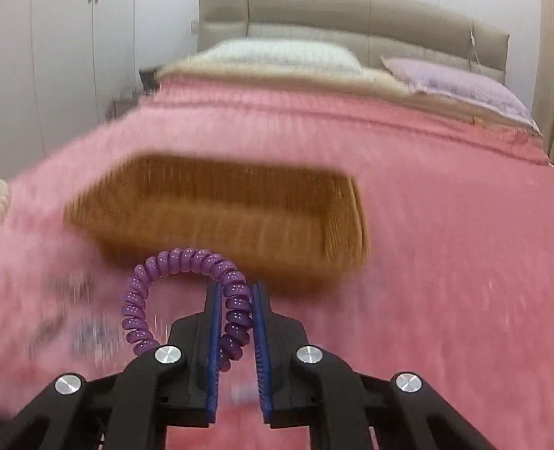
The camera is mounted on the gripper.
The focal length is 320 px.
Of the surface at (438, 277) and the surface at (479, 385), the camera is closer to the surface at (479, 385).
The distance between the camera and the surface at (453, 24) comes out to 1.398 m.
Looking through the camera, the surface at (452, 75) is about 1.153 m away.
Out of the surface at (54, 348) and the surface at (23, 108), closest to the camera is the surface at (54, 348).
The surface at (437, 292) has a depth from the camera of 0.313 m.
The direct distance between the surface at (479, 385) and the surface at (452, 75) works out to 1.359 m.
